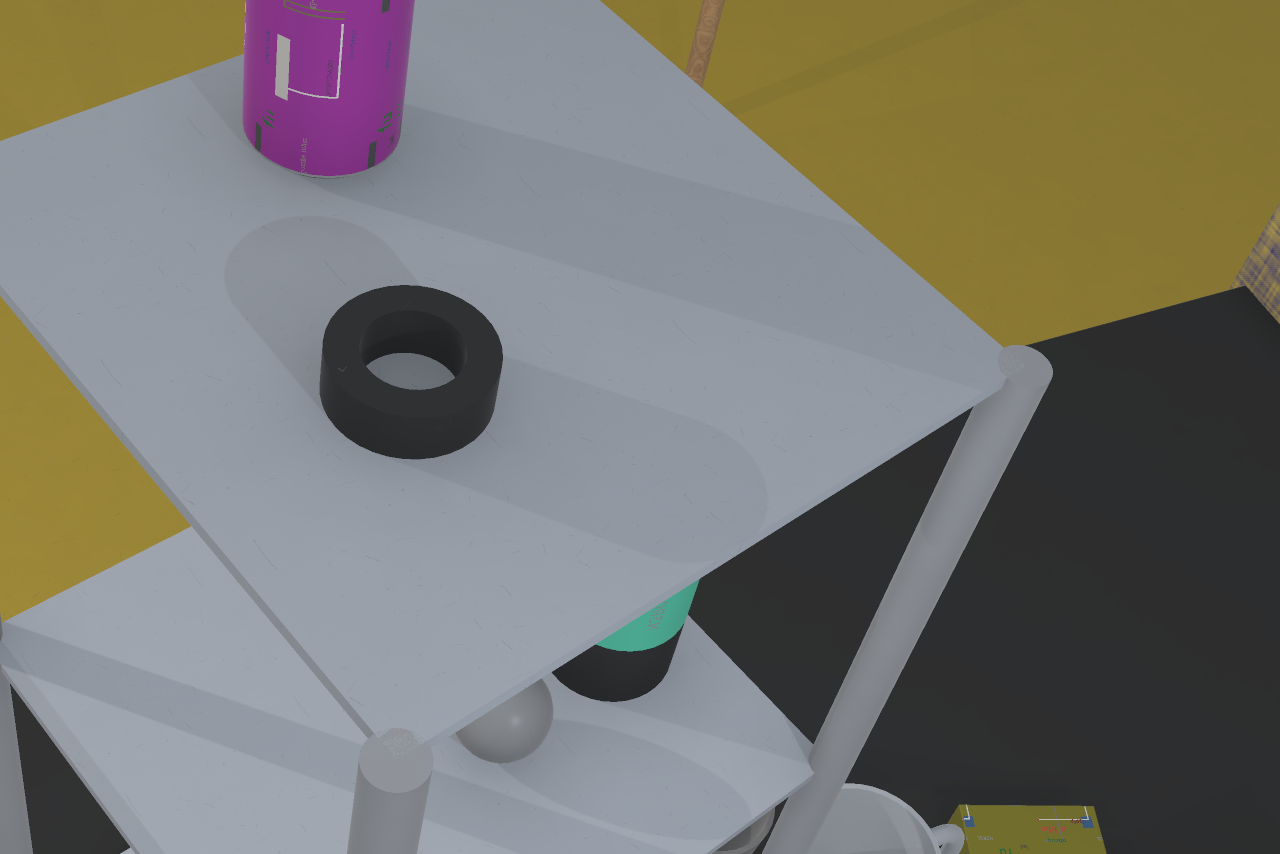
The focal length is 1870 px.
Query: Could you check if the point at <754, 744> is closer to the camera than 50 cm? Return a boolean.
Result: false
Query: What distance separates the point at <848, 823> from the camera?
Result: roughly 103.3 cm
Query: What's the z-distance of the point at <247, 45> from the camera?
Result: roughly 59.7 cm
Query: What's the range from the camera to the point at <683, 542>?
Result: roughly 55.1 cm
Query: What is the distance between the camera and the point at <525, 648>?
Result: roughly 51.7 cm
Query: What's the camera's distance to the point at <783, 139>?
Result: roughly 262.4 cm
